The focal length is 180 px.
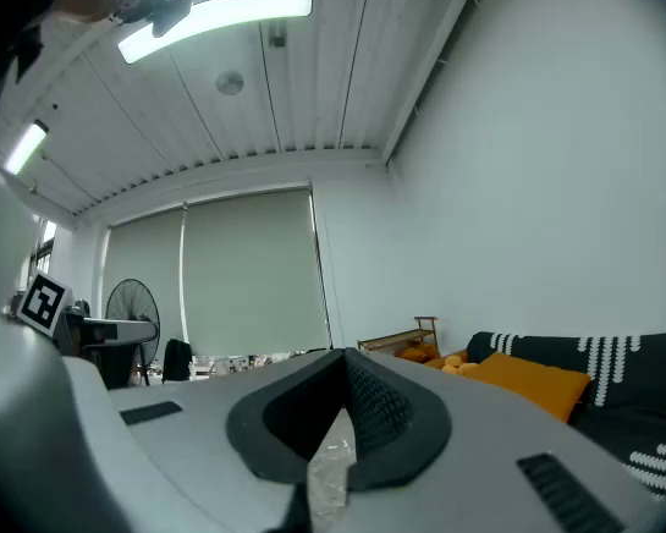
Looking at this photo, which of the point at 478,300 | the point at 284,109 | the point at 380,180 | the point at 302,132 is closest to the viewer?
the point at 478,300

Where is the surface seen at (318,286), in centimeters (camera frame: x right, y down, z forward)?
(-15.5, 21.2, 195.0)

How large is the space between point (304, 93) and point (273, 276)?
187.2 cm

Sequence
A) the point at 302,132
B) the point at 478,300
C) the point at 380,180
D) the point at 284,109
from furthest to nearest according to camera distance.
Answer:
the point at 380,180 → the point at 302,132 → the point at 284,109 → the point at 478,300

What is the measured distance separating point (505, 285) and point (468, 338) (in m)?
0.548

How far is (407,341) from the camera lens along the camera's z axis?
154.1 centimetres

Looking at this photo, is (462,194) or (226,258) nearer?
(462,194)

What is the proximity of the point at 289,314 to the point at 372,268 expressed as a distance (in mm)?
981

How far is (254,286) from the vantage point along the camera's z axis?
190.5 centimetres

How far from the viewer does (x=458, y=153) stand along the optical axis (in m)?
1.106

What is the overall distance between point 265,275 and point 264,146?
1565mm

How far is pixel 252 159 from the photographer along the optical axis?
2.089 metres

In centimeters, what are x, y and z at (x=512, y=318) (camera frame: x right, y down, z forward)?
(106.6, 32.0, 80.6)

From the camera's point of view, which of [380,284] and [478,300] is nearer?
[478,300]

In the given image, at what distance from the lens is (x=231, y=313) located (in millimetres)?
1831

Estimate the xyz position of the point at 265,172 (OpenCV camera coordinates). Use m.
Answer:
(-0.847, -1.153, 2.113)

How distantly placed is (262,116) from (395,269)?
215.6cm

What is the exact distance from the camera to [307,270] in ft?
6.503

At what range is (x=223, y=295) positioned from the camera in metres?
1.864

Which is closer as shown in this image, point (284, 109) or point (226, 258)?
point (284, 109)

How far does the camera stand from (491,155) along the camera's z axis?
2.715 feet

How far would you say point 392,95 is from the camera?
142.7 cm

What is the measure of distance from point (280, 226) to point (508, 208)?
6.800 ft
